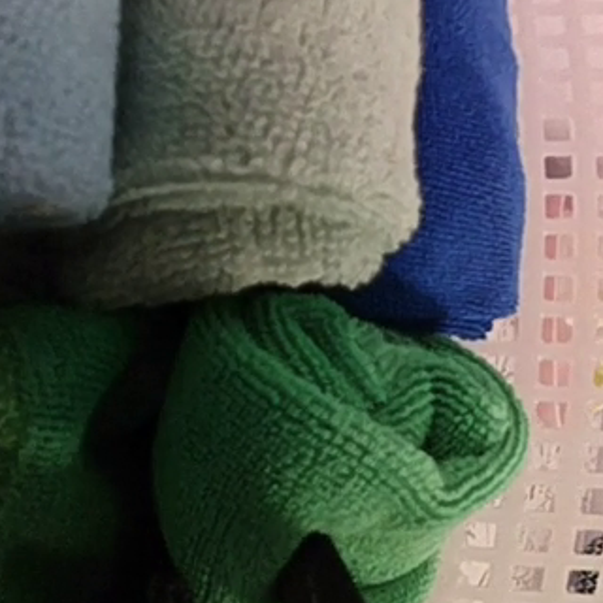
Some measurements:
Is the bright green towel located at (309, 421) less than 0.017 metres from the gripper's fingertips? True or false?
false
